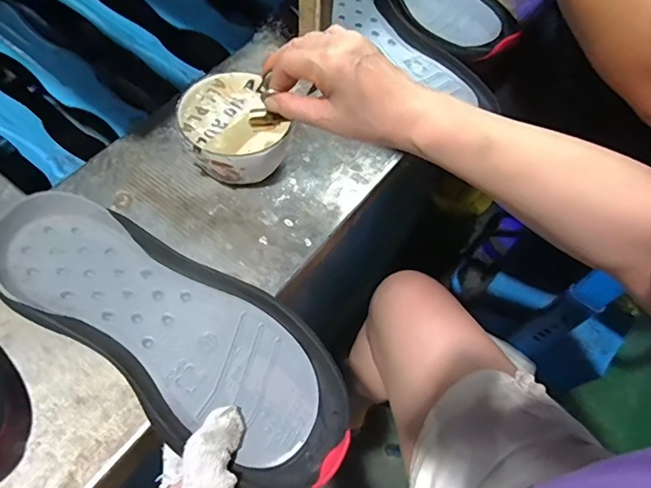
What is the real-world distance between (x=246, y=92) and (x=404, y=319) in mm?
315

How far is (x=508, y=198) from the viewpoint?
1.198 ft

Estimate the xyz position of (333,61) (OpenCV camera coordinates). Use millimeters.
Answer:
(5, -128, 342)

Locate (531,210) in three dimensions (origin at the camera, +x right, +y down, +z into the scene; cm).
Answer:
(15.2, -2.5, 36.2)

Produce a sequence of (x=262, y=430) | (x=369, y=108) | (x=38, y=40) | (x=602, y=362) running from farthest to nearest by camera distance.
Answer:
(x=602, y=362) → (x=38, y=40) → (x=369, y=108) → (x=262, y=430)

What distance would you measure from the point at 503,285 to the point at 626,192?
26.68 inches

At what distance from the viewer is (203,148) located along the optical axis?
0.422m

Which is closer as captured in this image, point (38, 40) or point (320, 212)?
point (320, 212)

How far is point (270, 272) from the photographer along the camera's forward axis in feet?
1.421

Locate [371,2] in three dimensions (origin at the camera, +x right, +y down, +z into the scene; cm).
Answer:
(5.4, -28.3, 57.4)

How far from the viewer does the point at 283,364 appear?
0.342 m

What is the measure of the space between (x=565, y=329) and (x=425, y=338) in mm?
352

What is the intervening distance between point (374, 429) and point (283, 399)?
2.422 ft

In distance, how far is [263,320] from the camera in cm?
35.9

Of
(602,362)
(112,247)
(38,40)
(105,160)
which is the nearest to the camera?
(112,247)

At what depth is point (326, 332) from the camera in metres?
0.993

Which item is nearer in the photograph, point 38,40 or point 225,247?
point 225,247

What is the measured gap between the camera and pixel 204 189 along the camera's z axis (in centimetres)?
47.3

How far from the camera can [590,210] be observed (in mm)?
344

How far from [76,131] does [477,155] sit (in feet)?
2.482

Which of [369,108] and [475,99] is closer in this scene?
[369,108]

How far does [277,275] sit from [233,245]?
50mm

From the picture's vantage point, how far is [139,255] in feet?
1.255
